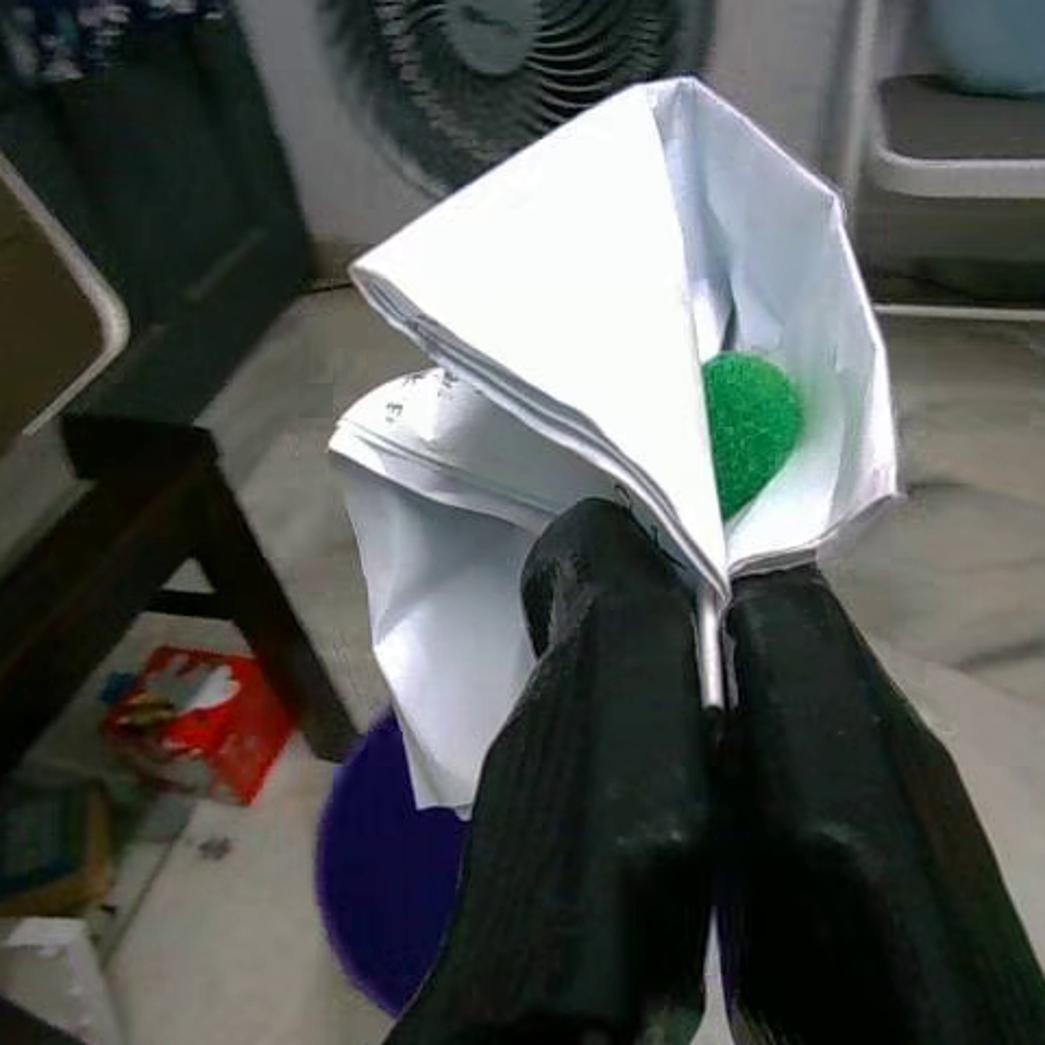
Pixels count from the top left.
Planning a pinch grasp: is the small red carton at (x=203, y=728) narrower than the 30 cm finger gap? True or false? True
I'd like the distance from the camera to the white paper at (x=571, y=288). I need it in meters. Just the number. 0.095
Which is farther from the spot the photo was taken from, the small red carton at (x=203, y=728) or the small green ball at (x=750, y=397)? small red carton
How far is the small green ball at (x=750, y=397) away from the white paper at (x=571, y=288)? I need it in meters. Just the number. 0.024
